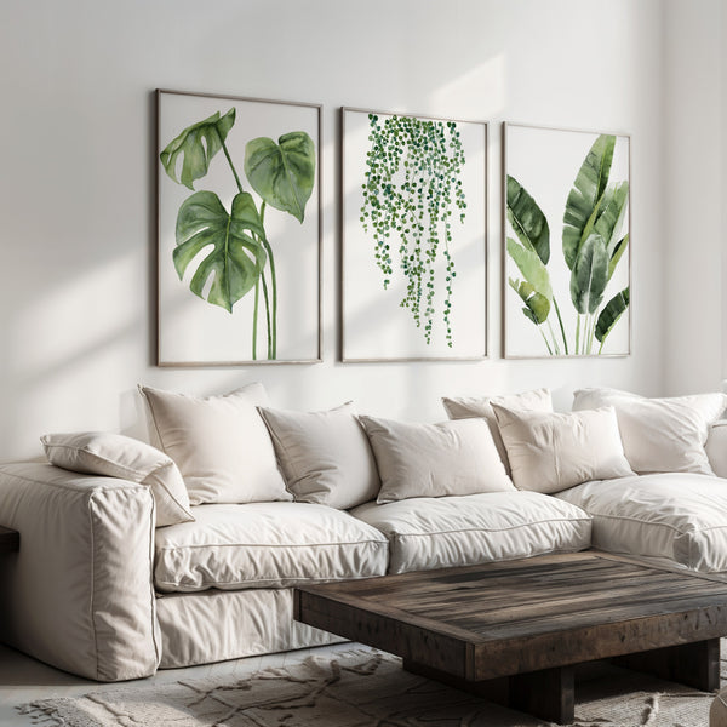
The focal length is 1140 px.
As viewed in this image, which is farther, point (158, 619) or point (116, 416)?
point (116, 416)

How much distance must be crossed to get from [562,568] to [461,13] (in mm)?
2710

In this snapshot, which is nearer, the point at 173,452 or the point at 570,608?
the point at 570,608

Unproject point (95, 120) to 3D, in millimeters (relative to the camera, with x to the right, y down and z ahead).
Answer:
(-1012, -916, 4293)

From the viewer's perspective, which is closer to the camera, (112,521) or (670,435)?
(112,521)

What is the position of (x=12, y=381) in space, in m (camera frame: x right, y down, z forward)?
(-1.28, 0.06, 4.14)

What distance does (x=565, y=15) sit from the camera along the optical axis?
5414 mm

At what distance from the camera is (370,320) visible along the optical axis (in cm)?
490

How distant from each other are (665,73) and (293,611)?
12.3 feet

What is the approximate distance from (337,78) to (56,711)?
2.88 metres

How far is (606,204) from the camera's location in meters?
5.57

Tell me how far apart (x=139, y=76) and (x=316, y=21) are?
0.84 meters

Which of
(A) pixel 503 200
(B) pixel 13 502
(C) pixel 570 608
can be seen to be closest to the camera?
(C) pixel 570 608

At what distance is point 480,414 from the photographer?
483cm

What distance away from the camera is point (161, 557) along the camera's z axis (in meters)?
3.43

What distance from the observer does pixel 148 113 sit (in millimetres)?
4406

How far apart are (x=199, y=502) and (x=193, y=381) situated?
692 mm

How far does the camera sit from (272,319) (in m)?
4.67

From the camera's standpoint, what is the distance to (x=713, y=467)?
4934 millimetres

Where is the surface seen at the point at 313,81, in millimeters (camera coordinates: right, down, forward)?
(-210, -1178, 4758)

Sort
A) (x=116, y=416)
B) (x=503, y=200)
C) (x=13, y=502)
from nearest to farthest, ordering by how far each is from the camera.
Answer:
(x=13, y=502), (x=116, y=416), (x=503, y=200)

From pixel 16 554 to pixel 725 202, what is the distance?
3700mm

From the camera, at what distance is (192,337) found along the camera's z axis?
4496 mm
